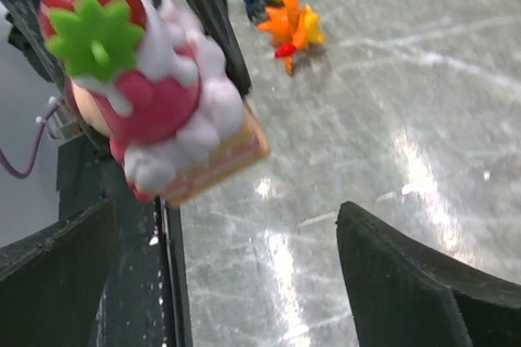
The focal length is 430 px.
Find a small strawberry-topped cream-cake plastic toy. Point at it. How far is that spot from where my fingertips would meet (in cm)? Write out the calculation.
Where the fingertips would meet: pixel (223, 210), depth ~ 14.9 cm
Small strawberry-topped cream-cake plastic toy: pixel (150, 86), depth ~ 9.5 cm
Forward = object depth - fingertip depth = 9.5 - 14.9 = -5.4 cm
Right of the fingertips ~ -1.4 cm
Down from the fingertips ~ -3.4 cm
Distance = sqrt(forward**2 + right**2 + down**2) = sqrt((-5.4)**2 + (-1.4)**2 + (-3.4)**2) = 6.5 cm
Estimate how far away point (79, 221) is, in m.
0.117
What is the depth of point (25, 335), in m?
0.087
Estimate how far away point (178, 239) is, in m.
0.401
